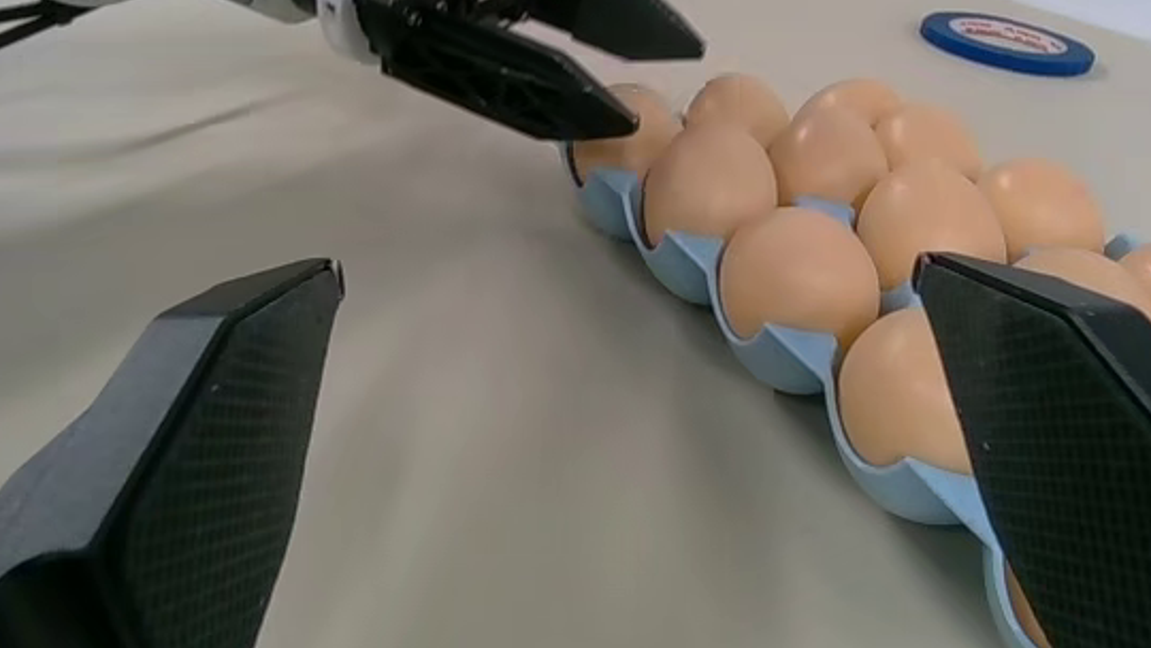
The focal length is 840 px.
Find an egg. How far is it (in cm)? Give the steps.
Position in the image: (796, 267)
Edges: (719, 268), (876, 281)
Apparent span = √((876 − 719)² + (281 − 268)²) = 158 px
Actual span ≈ 4.3 cm
Depth = focal length × actual span ÷ apparent span = 840 × 4.3 ÷ 158 = 22.9 cm
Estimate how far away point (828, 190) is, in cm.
28.2
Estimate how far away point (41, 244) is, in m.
0.282
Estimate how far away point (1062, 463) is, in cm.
7.3
